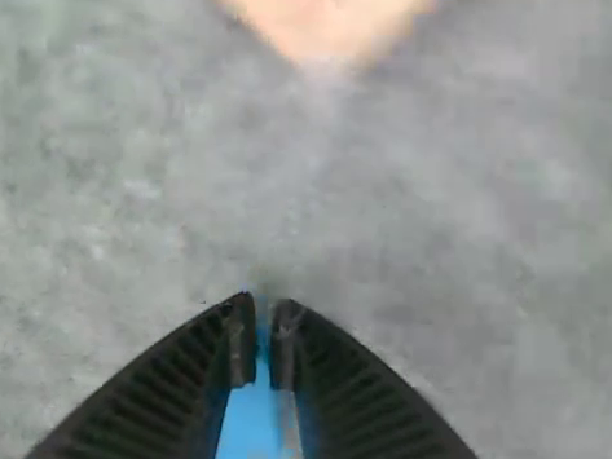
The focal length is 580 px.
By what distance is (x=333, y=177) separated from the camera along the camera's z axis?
4.27 inches

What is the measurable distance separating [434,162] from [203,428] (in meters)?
0.061

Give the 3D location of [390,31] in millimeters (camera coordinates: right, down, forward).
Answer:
(13, -32, 93)

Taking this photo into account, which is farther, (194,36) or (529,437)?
(529,437)

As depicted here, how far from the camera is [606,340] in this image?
125 millimetres

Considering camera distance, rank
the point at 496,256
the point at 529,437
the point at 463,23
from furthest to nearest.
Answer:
1. the point at 529,437
2. the point at 496,256
3. the point at 463,23

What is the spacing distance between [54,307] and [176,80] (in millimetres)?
57

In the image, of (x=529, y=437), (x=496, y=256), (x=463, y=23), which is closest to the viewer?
(x=463, y=23)

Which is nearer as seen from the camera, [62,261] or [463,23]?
[463,23]

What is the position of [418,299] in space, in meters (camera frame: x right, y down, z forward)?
(0.023, 0.014, 0.121)

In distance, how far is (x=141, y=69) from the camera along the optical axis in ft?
0.328

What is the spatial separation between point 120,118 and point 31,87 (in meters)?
0.016

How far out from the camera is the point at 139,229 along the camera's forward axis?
0.376 feet

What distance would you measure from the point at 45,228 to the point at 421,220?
0.073m

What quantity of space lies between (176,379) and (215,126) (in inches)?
1.76

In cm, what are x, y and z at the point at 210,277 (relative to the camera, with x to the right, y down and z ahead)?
(-2.0, 1.0, 11.9)

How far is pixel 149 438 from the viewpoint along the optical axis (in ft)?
0.285

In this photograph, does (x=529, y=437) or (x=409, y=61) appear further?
(x=529, y=437)

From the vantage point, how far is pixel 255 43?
97 mm

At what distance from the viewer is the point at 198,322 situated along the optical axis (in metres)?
0.110

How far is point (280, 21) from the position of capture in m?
0.090

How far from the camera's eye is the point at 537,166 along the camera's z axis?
0.350 feet

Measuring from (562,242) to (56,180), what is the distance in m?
0.098
